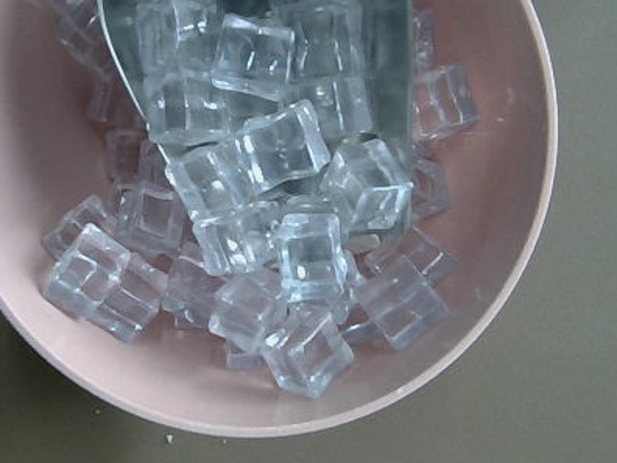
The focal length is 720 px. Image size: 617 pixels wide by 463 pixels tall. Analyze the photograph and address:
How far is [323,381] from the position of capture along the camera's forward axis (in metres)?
0.257

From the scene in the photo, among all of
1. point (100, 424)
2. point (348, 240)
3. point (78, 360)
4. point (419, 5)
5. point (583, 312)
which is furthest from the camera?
point (583, 312)

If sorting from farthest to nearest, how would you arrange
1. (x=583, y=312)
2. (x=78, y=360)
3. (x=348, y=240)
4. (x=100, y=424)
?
(x=583, y=312)
(x=100, y=424)
(x=348, y=240)
(x=78, y=360)

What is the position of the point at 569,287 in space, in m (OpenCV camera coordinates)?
(0.122, 0.026, 0.351)

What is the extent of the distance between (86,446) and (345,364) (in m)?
0.140

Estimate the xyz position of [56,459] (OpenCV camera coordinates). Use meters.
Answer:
(-0.116, 0.105, 0.322)

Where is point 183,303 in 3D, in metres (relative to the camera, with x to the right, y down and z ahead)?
(-0.048, 0.028, 0.273)

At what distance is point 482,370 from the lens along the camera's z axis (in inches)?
13.63

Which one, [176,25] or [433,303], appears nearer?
[176,25]

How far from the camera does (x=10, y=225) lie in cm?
25.0

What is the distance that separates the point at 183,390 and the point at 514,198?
13.5 cm

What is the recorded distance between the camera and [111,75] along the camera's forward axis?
0.284 m

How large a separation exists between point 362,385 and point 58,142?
6.07 inches

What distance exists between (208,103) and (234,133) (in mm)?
13

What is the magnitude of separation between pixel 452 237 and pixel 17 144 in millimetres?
170

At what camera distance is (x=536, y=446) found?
0.350m

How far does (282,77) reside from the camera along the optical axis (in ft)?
0.792

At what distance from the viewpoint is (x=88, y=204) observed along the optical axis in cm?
27.9

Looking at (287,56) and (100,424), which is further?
(100,424)

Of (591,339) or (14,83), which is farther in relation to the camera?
(591,339)

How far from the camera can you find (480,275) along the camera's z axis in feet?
0.857

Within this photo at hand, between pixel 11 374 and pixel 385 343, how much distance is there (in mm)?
174

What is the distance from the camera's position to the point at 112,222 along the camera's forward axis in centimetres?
27.7
